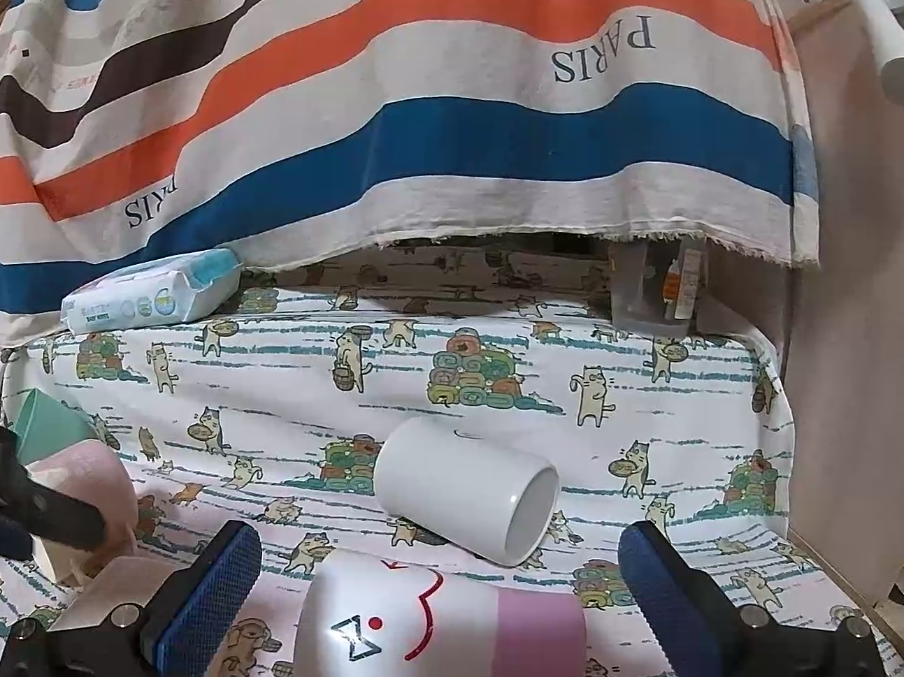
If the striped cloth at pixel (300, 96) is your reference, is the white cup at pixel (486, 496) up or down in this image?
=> down
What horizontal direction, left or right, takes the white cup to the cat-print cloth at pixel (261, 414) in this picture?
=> left
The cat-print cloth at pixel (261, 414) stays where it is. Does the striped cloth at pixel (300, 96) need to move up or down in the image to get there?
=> down
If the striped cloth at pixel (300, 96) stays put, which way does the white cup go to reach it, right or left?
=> left
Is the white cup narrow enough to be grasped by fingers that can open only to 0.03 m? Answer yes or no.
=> no
